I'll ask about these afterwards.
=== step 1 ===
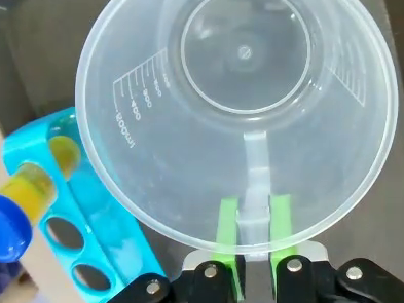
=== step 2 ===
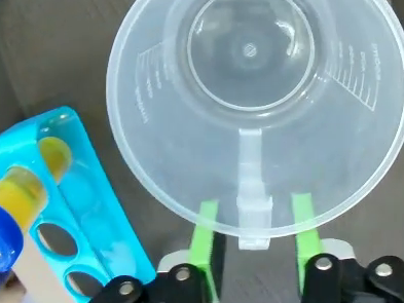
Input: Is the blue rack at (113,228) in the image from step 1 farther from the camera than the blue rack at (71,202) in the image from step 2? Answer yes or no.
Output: yes
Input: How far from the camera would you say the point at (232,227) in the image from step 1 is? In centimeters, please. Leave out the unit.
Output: 12.4
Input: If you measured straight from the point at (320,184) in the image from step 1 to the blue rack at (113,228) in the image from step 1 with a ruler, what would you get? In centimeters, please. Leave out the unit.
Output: 16.1
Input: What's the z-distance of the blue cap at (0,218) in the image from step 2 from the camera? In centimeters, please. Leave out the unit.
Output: 14.7
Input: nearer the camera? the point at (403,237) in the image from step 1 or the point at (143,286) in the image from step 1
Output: point at (143,286) in the image from step 1
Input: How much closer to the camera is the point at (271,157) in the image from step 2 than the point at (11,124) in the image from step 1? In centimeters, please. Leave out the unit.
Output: 7.3
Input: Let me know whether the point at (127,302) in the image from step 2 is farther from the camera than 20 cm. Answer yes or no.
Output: no
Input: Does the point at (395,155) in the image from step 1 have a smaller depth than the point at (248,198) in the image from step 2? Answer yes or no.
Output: no
